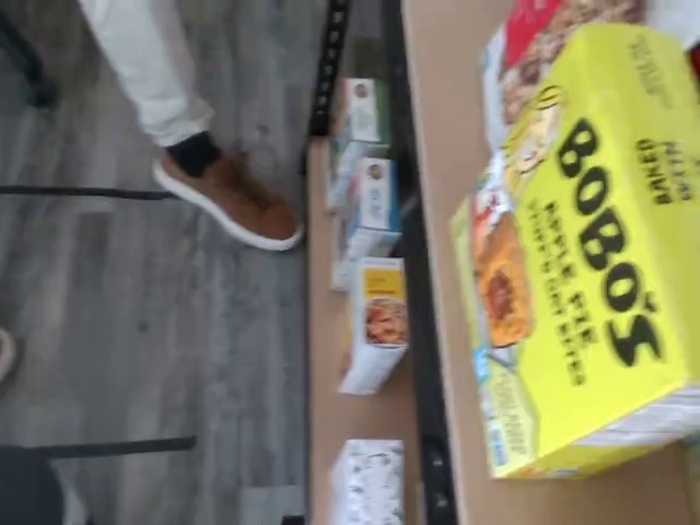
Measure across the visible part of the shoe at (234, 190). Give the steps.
True span ≈ 10.6 cm
Edge pixels: (214, 219), (248, 172)
Span in pixels = √((248 − 214)² + (219 − 172)²) = 58 px
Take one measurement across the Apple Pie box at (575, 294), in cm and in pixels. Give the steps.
True span ≈ 20.3 cm
Edge pixels: (575, 34), (575, 477)
Span in pixels = 477 − 34 = 443 px
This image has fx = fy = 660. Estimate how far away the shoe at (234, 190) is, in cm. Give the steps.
Distance = focal length × true span ÷ span in pixels = 660 × 10.6 ÷ 58 = 120.6 cm
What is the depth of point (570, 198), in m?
0.268
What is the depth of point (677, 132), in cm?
24.8
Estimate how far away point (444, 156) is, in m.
0.432
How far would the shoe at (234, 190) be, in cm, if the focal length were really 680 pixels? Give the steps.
Distance = focal length × true span ÷ span in pixels = 680 × 10.6 ÷ 58 = 124.3 cm
